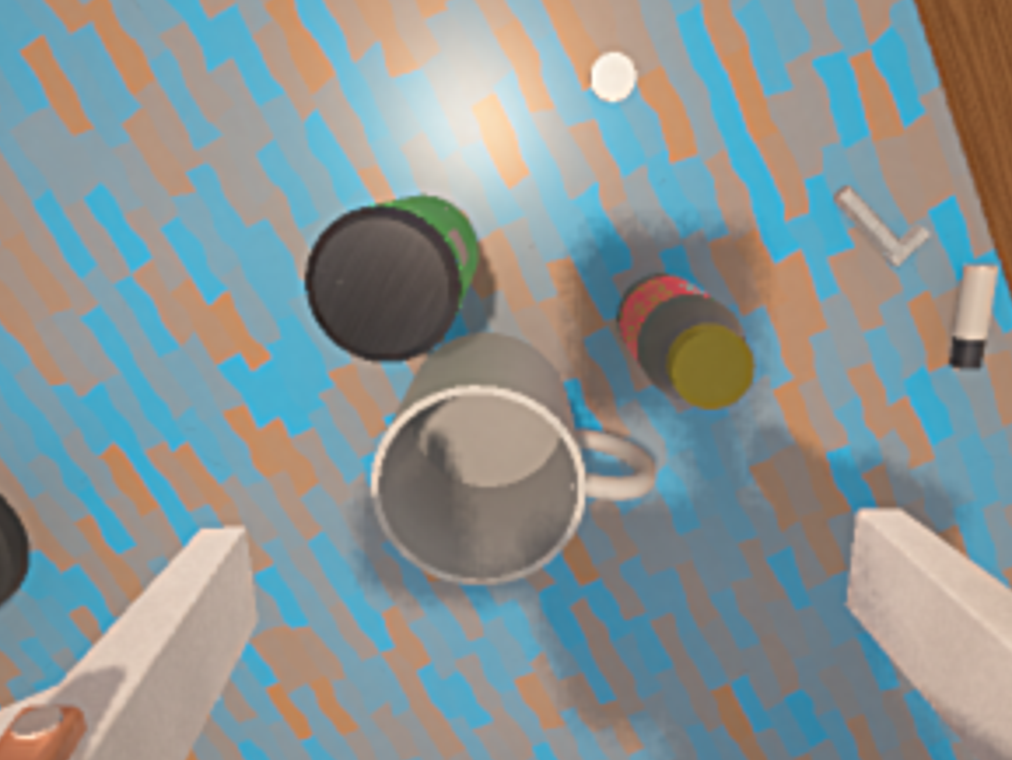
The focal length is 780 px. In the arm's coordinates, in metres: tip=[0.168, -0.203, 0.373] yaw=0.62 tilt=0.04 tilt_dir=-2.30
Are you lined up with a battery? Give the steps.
Battery: at (971, 316)
Spot straight below the gripper: (528, 307)
Offset right in the picture ~ 0.214 m
Offset up in the picture ~ -0.007 m
Picture right, in the arm's axes = (cos(yaw), sin(yaw)) = (cos(0.62), sin(0.62)) = (0.814, 0.581)
Picture up, in the arm's axes = (-sin(yaw), cos(yaw)) = (-0.581, 0.814)
Move = offset right * picture right + offset up * picture up = 0.214 * (0.814, 0.581) + (-0.007) * (-0.581, 0.814) = (0.178, 0.119) m
Target = tip + move = (0.168, -0.203) + (0.178, 0.119) = (0.346, -0.084) m
Distance to move = sqrt(0.178**2 + 0.119**2) = 0.214 m
Lined up (within 0.02 m)? 0.214 >= 0.02, so no
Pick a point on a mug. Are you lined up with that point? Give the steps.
Mug: at (491, 464)
Spot straight below the gripper: (528, 307)
Offset right in the picture ~ -0.021 m
Offset up in the picture ~ -0.082 m
Picture right, in the arm's axes = (cos(yaw), sin(yaw)) = (cos(0.62), sin(0.62)) = (0.814, 0.581)
Picture up, in the arm's axes = (-sin(yaw), cos(yaw)) = (-0.581, 0.814)
Move = offset right * picture right + offset up * picture up = -0.021 * (0.814, 0.581) + (-0.082) * (-0.581, 0.814) = (0.031, -0.079) m
Target = tip + move = (0.168, -0.203) + (0.031, -0.079) = (0.199, -0.282) m
Distance to move = sqrt(0.031**2 + (-0.079)**2) = 0.085 m
Lined up (within 0.02 m)? 0.085 >= 0.02, so no
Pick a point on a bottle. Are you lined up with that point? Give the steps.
Bottle: at (695, 355)
Spot straight below the gripper: (528, 307)
Offset right in the picture ~ 0.059 m
Offset up in the picture ~ 0.001 m
Picture right, in the arm's axes = (cos(yaw), sin(yaw)) = (cos(0.62), sin(0.62)) = (0.814, 0.581)
Picture up, in the arm's axes = (-sin(yaw), cos(yaw)) = (-0.581, 0.814)
Move = offset right * picture right + offset up * picture up = 0.059 * (0.814, 0.581) + 0.001 * (-0.581, 0.814) = (0.047, 0.035) m
Target = tip + move = (0.168, -0.203) + (0.047, 0.035) = (0.215, -0.168) m
Distance to move = sqrt(0.047**2 + 0.035**2) = 0.059 m
Lined up (within 0.02 m)? 0.059 >= 0.02, so no
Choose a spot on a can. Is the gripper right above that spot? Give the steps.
Can: at (390, 278)
Spot straight below the gripper: (528, 307)
Offset right in the picture ~ -0.047 m
Offset up in the picture ~ 0.032 m
Picture right, in the arm's axes = (cos(yaw), sin(yaw)) = (cos(0.62), sin(0.62)) = (0.814, 0.581)
Picture up, in the arm's axes = (-sin(yaw), cos(yaw)) = (-0.581, 0.814)
Move = offset right * picture right + offset up * picture up = -0.047 * (0.814, 0.581) + 0.032 * (-0.581, 0.814) = (-0.057, -0.001) m
Target = tip + move = (0.168, -0.203) + (-0.057, -0.001) = (0.111, -0.204) m
Distance to move = sqrt((-0.057)**2 + (-0.001)**2) = 0.057 m
Lined up (within 0.02 m)? 0.057 >= 0.02, so no
